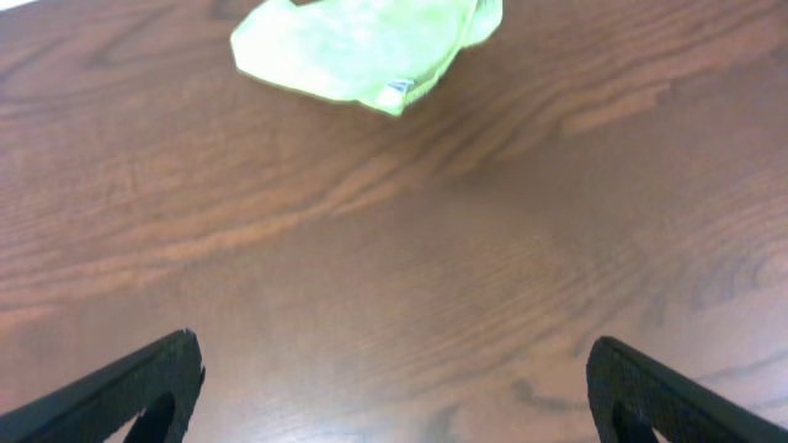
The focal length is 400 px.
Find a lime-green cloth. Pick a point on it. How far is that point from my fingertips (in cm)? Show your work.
Where the fingertips would meet: pixel (389, 366), depth ≈ 9.5 cm
Lime-green cloth: pixel (365, 51), depth ≈ 37.9 cm
Forward = object depth - fingertip depth = 37.9 - 9.5 = 28.4 cm
Right of the fingertips ≈ -2.4 cm
Down from the fingertips ≈ -19.5 cm
Straight-line distance = sqrt(forward^2 + right^2 + down^2) = sqrt(28.4^2 + (-2.4)^2 + (-19.5)^2) = 34.5 cm
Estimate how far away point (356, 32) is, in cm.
38.8
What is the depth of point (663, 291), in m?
0.326
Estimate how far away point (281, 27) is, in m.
0.385
